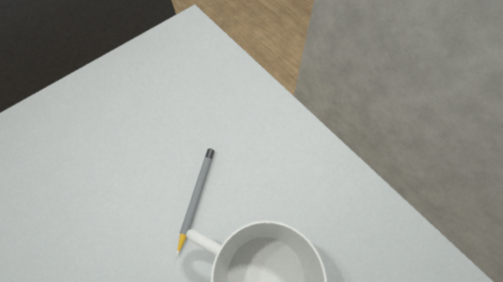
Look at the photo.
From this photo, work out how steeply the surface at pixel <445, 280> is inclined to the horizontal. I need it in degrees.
0°

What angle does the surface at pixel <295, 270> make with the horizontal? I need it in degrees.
0°

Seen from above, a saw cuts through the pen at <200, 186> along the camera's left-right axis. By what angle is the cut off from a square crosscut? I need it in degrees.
15°

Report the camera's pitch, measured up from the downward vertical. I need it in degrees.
27°

